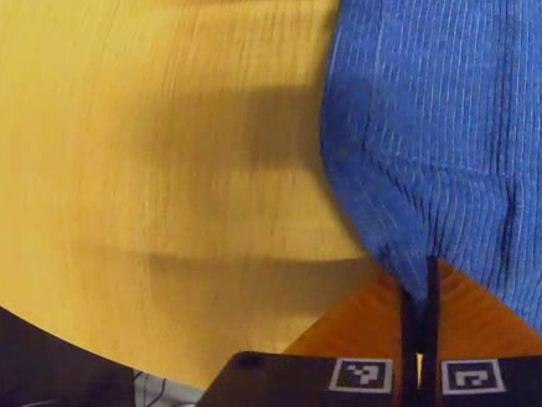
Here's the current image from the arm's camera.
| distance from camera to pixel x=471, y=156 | 13.2 centimeters |
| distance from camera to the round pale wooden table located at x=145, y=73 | 19.4 centimeters |
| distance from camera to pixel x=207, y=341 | 19.0 centimeters |
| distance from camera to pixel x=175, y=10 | 18.9 centimeters |
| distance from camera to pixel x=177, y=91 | 18.6 centimeters |
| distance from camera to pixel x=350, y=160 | 14.9 centimeters |
